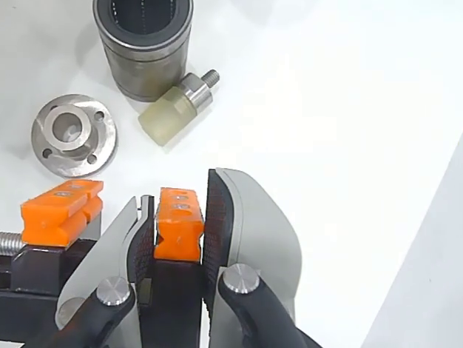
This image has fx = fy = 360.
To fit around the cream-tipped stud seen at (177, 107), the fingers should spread 2.5 cm.
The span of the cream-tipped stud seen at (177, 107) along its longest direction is 6.3 cm.
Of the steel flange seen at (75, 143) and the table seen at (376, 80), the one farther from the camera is the table.
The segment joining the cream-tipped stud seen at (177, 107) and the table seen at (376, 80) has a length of 15.4 cm.
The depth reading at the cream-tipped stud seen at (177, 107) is 23.1 cm.
